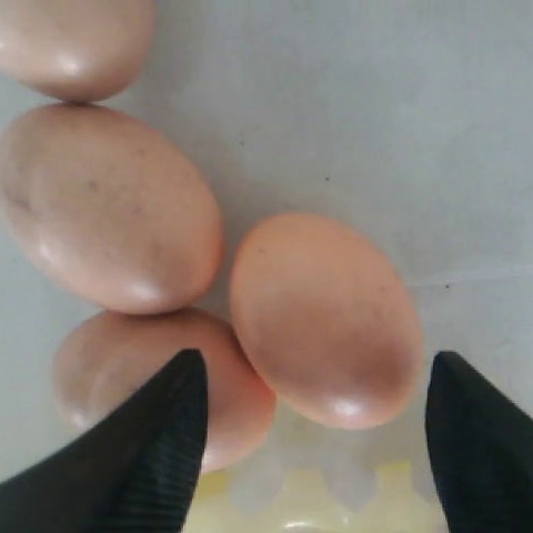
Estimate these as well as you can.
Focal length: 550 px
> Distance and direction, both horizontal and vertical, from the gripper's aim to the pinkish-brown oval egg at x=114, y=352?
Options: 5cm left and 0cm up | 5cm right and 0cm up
5cm left and 0cm up
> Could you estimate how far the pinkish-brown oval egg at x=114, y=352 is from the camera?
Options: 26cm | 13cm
13cm
